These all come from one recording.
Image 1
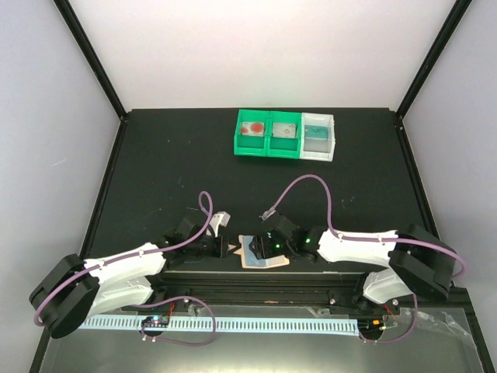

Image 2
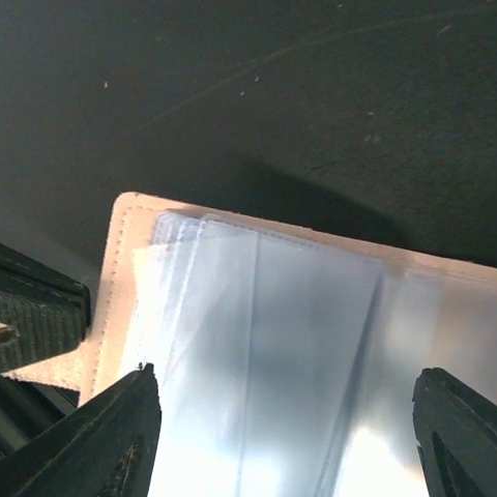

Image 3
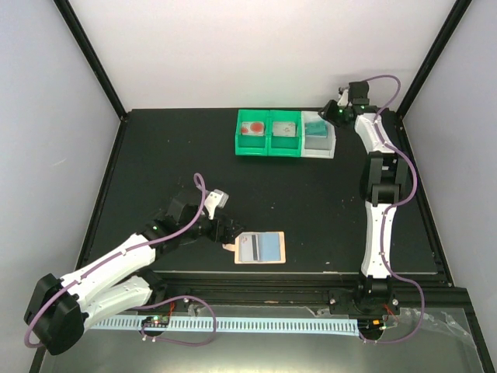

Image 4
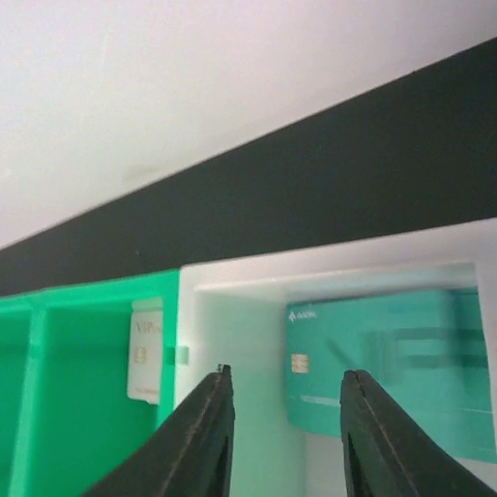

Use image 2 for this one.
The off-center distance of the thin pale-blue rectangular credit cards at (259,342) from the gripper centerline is 0.8 cm left.
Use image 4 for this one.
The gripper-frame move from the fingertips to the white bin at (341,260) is 1.7 cm right, 1.4 cm up and 4.1 cm forward.
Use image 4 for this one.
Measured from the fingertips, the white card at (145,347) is 17.9 cm away.
